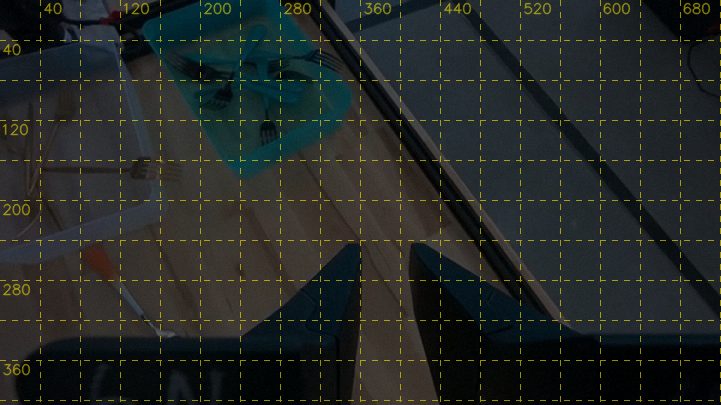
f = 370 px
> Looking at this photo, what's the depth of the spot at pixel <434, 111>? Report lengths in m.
1.61m
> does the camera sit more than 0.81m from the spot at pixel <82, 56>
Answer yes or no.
No
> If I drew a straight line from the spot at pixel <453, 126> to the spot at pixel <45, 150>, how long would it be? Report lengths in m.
1.40m
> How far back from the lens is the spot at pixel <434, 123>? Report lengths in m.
1.59m
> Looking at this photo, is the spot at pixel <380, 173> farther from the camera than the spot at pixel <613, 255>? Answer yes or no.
No
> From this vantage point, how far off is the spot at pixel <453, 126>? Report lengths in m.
1.59m
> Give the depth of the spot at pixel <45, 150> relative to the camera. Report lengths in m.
0.48m
